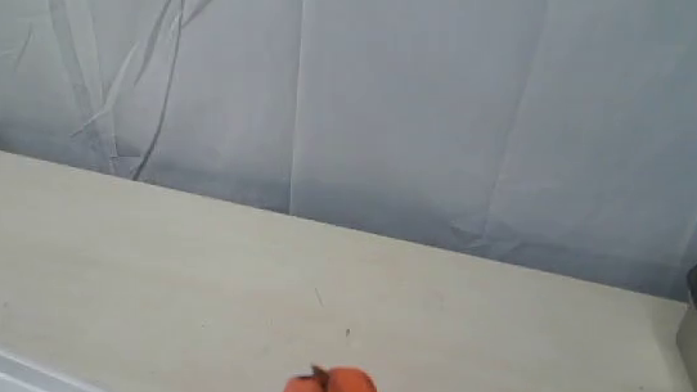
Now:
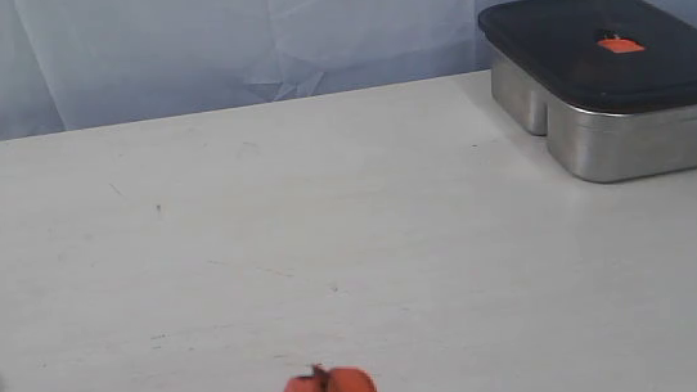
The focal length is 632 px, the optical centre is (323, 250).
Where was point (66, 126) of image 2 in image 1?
[291, 205]
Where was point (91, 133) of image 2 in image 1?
[312, 226]
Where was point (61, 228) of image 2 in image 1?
[269, 319]
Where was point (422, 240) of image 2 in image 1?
out of view
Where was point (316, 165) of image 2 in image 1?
[491, 345]
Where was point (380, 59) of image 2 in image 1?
[579, 250]
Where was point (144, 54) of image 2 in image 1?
[378, 177]
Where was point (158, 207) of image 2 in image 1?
[348, 332]
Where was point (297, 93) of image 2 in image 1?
[492, 249]
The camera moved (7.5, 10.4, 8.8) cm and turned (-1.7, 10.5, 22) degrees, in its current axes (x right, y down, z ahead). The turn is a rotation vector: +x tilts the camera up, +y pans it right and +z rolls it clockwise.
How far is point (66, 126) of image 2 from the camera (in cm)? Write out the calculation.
Same point in image 1: (291, 205)
Lens distortion: small
Corrected for the turn = (291, 205) rotated by (1.7, -10.5, -22) degrees = (156, 223)
Parallax in y = 223 − 126 = 97 px
Pixels from centre = 223 − 250 = -27 px
Depth = (focal length × move down − pixels from centre × move ahead) ÷ parallax = (632 × 10.4 − (-27) × 8.8) ÷ 97 = (6572.8 − (-237.6)) ÷ 97 = 6810.4 ÷ 97 = 70.2 cm
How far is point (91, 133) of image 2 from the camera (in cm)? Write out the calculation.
Same point in image 1: (312, 226)
Lens distortion: small
Corrected for the turn = (312, 226) rotated by (1.7, -10.5, -22) degrees = (185, 235)
Parallax in y = 235 − 133 = 102 px
Pixels from centre = 235 − 250 = -15 px
Depth = (focal length × move down − pixels from centre × move ahead) ÷ parallax = (632 × 10.4 − (-15) × 8.8) ÷ 102 = (6572.8 − (-132)) ÷ 102 = 6704.8 ÷ 102 = 65.7 cm
